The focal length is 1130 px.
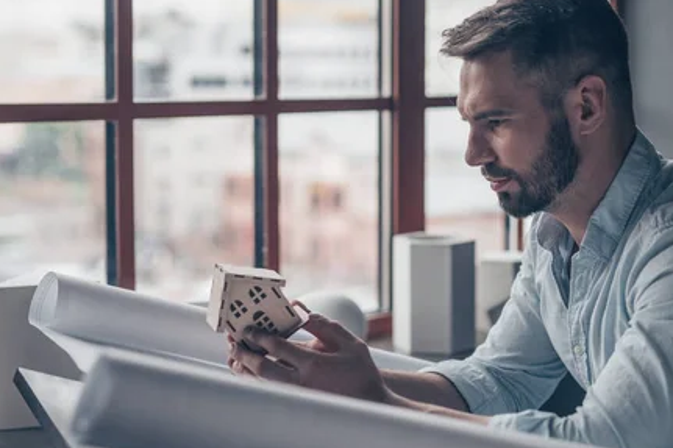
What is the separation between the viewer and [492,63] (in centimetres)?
139

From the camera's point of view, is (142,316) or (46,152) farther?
(46,152)

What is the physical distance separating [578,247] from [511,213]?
14 cm

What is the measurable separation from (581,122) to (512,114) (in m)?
0.09

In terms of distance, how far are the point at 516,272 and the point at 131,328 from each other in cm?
117

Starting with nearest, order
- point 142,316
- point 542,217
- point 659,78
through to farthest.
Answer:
point 142,316
point 542,217
point 659,78

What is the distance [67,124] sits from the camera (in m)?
1.84

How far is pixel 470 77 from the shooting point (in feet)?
4.66

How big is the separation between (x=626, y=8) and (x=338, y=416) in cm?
231

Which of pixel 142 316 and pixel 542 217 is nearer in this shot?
pixel 142 316

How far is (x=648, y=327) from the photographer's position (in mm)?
1184

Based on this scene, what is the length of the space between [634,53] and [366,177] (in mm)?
886

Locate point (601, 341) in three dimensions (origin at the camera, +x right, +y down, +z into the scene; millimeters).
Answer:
(336, 148, 1419)

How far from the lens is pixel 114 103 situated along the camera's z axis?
1883mm

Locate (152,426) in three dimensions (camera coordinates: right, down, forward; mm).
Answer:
(-103, 114, 637)

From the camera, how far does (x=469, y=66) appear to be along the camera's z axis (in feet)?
4.67

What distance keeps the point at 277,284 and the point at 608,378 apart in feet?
1.18

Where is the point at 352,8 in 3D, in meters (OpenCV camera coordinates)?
(0.03, -0.43, 2.23)

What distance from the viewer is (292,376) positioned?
1.23 metres

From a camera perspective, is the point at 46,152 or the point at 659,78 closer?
the point at 46,152

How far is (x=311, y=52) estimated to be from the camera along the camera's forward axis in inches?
84.9

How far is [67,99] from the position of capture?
1.84 m

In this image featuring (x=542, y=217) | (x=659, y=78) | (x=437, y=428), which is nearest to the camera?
(x=437, y=428)
